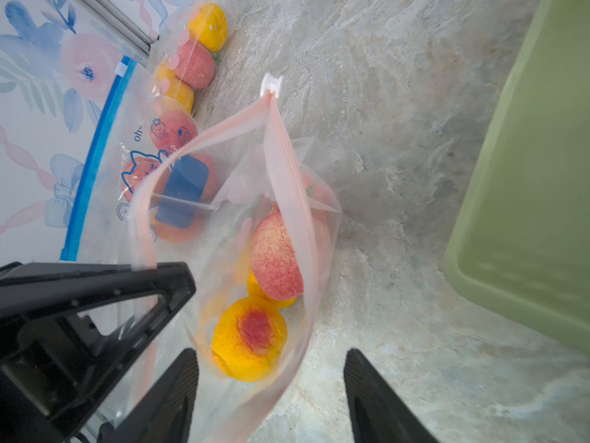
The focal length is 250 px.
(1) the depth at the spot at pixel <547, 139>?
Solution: ~21.5 centimeters.
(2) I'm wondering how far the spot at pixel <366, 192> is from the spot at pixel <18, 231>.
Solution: ~61.2 centimeters.
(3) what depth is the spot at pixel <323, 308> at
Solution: ~26.5 centimeters.
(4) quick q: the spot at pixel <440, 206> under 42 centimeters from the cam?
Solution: Yes.
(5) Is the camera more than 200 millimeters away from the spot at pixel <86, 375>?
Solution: No.
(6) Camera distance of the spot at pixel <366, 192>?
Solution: ~27.1 centimeters.
